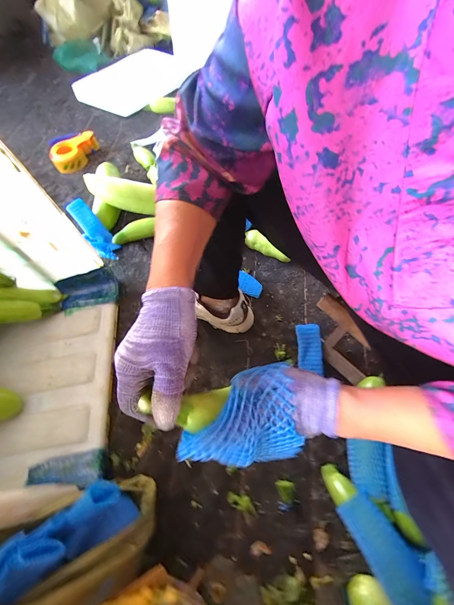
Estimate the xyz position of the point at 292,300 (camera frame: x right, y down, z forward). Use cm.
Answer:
(16.8, -0.5, 71.0)

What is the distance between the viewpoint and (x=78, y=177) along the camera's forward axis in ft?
3.021

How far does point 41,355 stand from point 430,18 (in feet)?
2.449

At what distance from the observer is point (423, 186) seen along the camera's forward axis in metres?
0.176

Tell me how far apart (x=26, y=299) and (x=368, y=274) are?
679 millimetres

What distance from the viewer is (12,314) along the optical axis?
1.901 ft

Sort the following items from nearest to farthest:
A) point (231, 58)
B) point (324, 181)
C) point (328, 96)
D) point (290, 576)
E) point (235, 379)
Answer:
point (328, 96) → point (324, 181) → point (231, 58) → point (235, 379) → point (290, 576)

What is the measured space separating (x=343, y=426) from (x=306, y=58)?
1.004ft

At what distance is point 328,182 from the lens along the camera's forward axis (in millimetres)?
193

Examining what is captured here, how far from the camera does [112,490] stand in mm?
386

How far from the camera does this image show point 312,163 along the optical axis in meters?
0.186

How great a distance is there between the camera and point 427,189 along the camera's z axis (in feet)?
0.574

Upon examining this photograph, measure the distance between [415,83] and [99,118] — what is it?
1231mm

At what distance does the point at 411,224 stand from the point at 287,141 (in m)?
0.106

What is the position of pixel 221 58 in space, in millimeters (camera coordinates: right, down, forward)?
(-5, -196, 222)

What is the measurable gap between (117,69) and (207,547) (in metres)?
1.616

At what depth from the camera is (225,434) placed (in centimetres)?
25.1

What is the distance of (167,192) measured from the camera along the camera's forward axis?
0.983 ft

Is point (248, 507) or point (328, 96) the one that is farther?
point (248, 507)

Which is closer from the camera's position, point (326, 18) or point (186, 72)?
point (326, 18)

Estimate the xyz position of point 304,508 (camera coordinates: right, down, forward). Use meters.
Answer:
(0.141, 0.373, 0.502)

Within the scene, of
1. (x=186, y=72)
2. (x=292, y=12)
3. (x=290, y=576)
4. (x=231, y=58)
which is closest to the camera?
(x=292, y=12)

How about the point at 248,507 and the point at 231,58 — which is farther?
the point at 248,507
